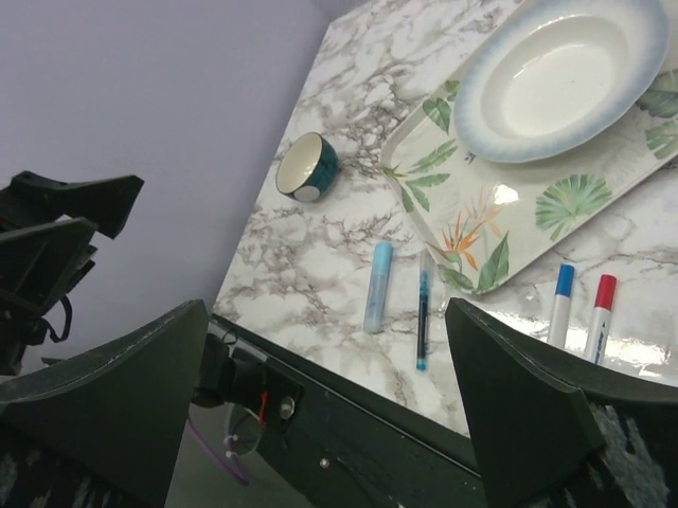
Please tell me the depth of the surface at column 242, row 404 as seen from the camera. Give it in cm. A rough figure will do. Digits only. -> 60
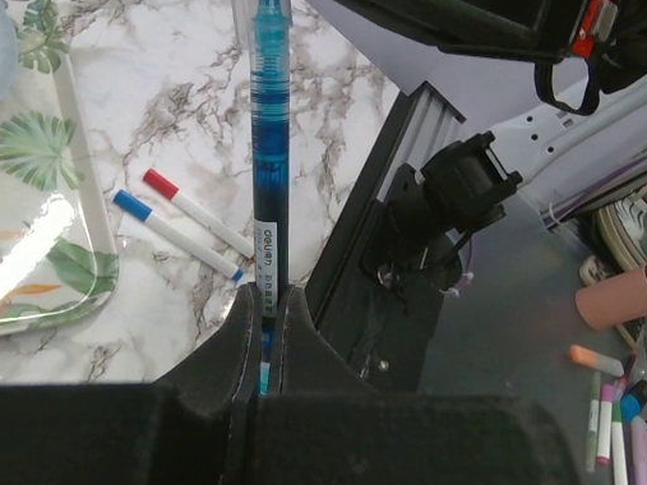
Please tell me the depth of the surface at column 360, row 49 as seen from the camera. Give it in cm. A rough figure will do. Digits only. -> 77
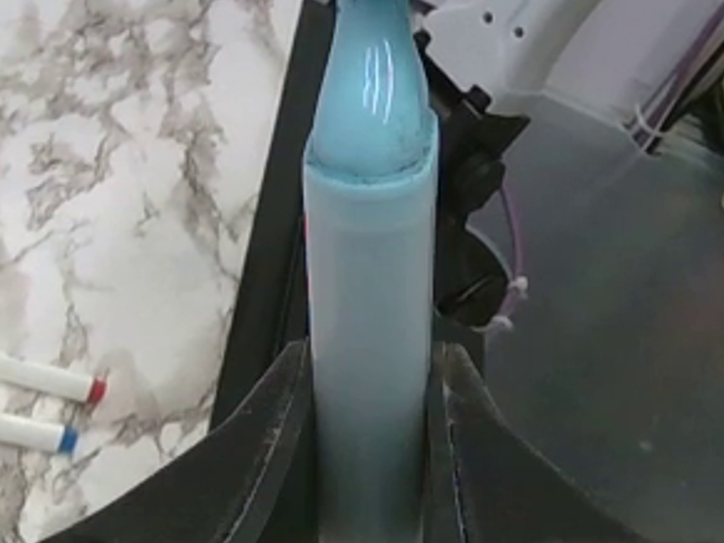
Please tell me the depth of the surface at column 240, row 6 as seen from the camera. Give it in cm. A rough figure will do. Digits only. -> 74
